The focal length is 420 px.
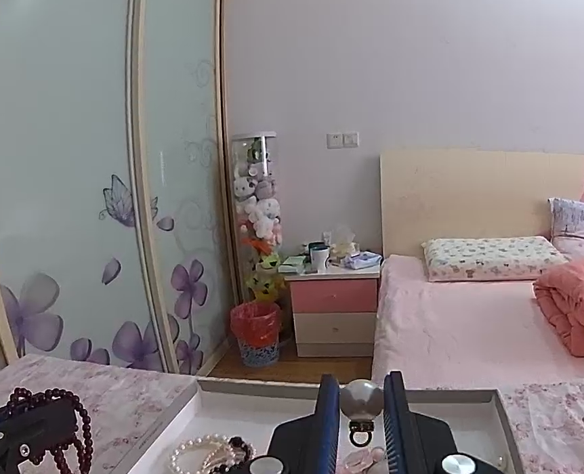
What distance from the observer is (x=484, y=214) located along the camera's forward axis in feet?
6.768

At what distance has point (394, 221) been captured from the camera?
2190 mm

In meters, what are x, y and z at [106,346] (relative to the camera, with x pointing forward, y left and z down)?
(1.378, 0.688, 0.372)

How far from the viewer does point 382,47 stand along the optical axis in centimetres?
213.4

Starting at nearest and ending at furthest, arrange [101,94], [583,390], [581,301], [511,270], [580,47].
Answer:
[583,390]
[581,301]
[101,94]
[511,270]
[580,47]

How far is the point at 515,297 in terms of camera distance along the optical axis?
1.465 m

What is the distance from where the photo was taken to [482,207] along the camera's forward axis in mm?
2062

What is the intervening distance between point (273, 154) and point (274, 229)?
1.396 ft

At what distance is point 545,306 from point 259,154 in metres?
1.570

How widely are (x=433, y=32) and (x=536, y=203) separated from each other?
1.114 meters

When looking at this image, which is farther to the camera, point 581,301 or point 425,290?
point 425,290

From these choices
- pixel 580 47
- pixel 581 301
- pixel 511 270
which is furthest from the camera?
pixel 580 47

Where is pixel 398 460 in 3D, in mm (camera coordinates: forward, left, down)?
(77, -21, 47)

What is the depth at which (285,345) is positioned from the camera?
2249 mm

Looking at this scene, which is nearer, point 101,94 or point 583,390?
point 583,390

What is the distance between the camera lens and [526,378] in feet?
3.033

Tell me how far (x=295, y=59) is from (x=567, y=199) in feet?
5.568

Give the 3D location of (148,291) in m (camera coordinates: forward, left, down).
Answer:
(1.679, 0.610, 0.214)

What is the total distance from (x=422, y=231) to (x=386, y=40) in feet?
3.602

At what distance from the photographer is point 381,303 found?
167.1 centimetres

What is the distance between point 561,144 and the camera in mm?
1959

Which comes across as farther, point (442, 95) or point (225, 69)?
point (225, 69)

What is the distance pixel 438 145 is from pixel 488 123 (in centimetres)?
31.3
